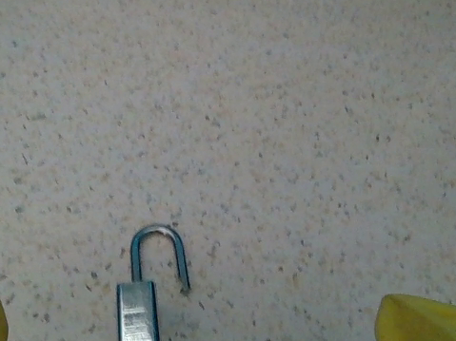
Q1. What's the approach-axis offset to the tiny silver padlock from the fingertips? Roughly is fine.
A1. 1 inch in the pointing direction.

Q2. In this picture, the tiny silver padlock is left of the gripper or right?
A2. The tiny silver padlock? left.

